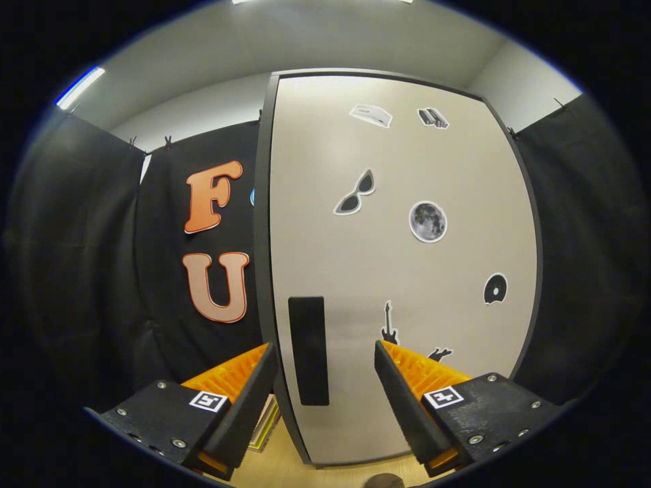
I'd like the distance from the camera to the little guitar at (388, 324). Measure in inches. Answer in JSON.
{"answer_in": 7.5}
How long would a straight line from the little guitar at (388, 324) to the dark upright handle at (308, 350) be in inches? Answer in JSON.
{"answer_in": 3.2}
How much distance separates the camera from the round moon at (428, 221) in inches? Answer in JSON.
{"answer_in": 7.8}
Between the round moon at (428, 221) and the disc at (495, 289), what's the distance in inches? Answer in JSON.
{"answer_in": 4.8}
